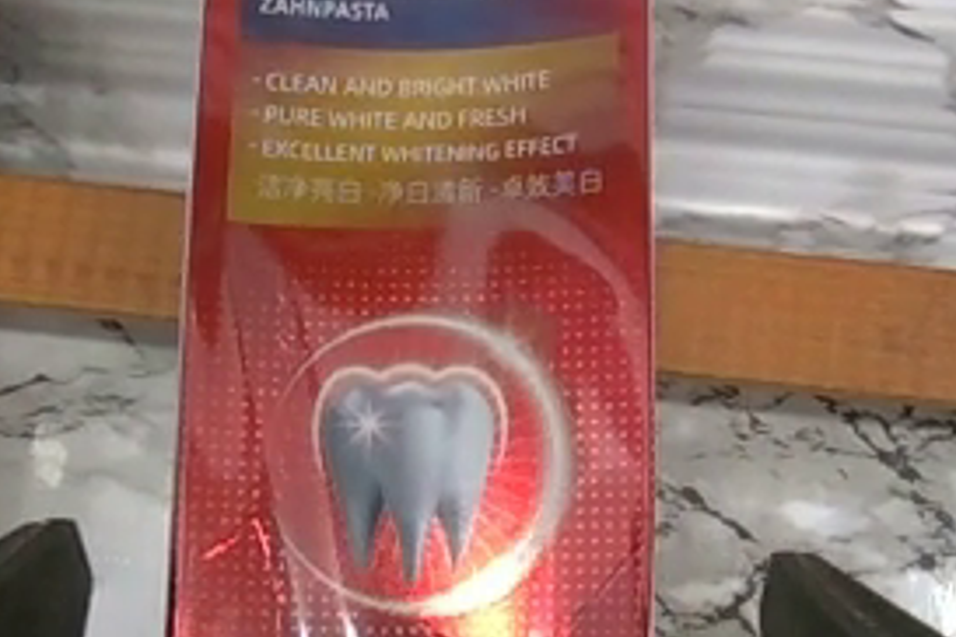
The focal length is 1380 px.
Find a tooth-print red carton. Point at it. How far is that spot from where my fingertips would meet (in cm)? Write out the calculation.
Where the fingertips would meet: pixel (409, 588), depth ≈ 14.9 cm
Tooth-print red carton: pixel (414, 414), depth ≈ 16.0 cm
Ahead = object depth − fingertip depth = 16.0 − 14.9 = 1.1 cm
Right of the fingertips ≈ 0.0 cm
Down from the fingertips ≈ -1.9 cm
Straight-line distance = √(ahead² + right² + down²) = √(1.1² + 0.0² + (-1.9)²) = 2.2 cm
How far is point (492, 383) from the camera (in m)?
0.160
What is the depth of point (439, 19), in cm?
16.8
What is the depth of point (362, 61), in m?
0.167
